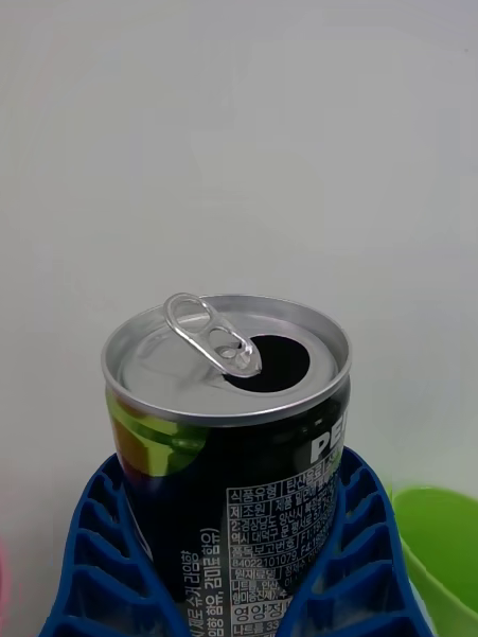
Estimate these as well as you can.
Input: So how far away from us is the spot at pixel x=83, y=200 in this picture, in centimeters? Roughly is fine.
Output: 25 cm.
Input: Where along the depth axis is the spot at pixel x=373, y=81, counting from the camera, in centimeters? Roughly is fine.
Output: 28 cm.
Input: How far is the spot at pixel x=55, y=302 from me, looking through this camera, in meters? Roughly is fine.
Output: 0.26 m.
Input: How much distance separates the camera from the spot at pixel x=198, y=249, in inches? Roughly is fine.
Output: 11 in.
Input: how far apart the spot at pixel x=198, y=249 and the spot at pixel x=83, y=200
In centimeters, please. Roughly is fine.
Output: 8 cm.
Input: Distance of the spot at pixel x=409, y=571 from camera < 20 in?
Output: Yes.
